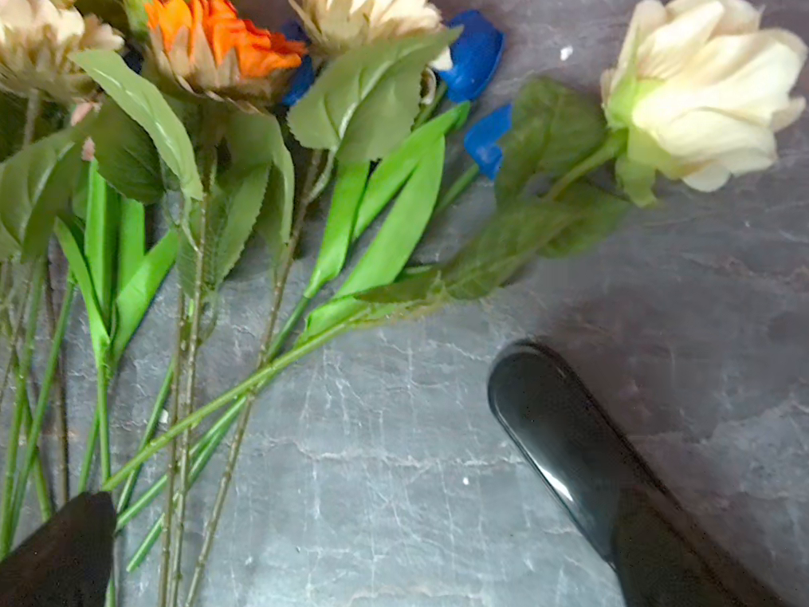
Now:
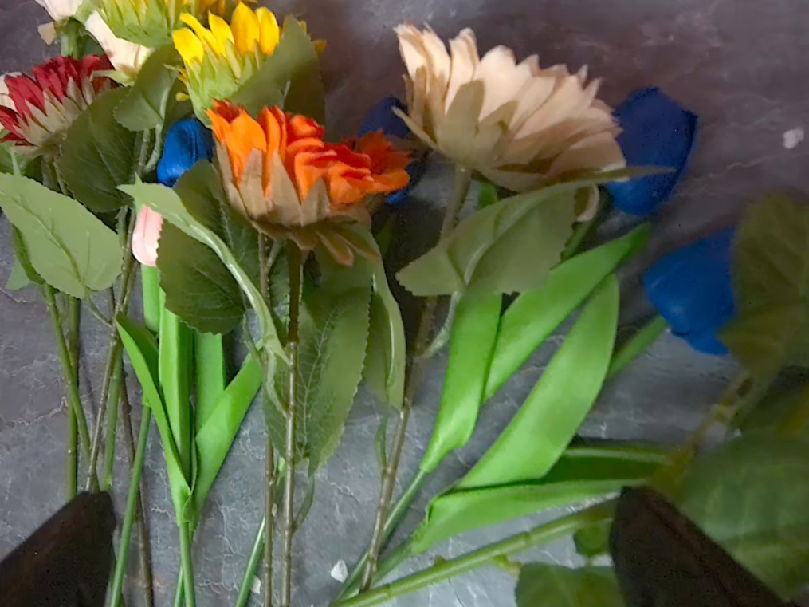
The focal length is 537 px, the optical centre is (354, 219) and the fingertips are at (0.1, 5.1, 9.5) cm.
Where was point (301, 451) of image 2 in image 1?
[208, 284]
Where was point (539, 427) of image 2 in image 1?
[388, 245]
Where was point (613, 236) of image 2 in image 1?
[445, 110]
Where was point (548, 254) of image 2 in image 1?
[402, 125]
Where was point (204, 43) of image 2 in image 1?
out of view
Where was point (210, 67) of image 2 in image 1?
out of view
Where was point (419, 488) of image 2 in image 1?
[302, 311]
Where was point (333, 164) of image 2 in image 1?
[243, 36]
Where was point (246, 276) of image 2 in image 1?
[170, 128]
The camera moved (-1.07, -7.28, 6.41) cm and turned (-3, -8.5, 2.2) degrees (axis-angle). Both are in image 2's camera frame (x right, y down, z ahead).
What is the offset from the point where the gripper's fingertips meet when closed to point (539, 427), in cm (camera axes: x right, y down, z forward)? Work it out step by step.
Match in image 1: (388, 245)
Lens distortion: small
Corrected for the turn = (388, 245) rotated by (3, 8.5, -2.2) degrees = (470, 214)
Shift in y = 214 - 427 = -213 px
Pixels from centre = 214 - 219 = -5 px
Depth = (focal length * move down - pixels from centre * move ahead) / shift = (537 * (-7.28) - (-5) * 6.41) / (-213) = (-3909.36 - (-32.05)) / (-213) = -3877.31 / (-213) = 18.2 cm
Right of the camera: about 6.3 cm
Down from the camera: about 6.6 cm
Offset = (right, down, depth) - fingertips = (6.3, 6.6, 18.2) - (0.1, 5.1, 9.5) = (6.2, 1.5, 8.7) cm
If I closed now, would that point be between the fingertips? no
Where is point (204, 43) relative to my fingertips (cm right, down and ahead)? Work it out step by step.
Match in image 1: out of view, so can't triangulate
Estimated depth: about 26.1 cm
Right of the camera: about -7.3 cm
Down from the camera: about -8.0 cm
Offset = (right, down, depth) - fingertips = (-7.3, -8.0, 26.1) - (0.1, 5.1, 9.5) = (-7.4, -13.1, 16.6) cm
If I closed now, would that point be between the fingertips? no
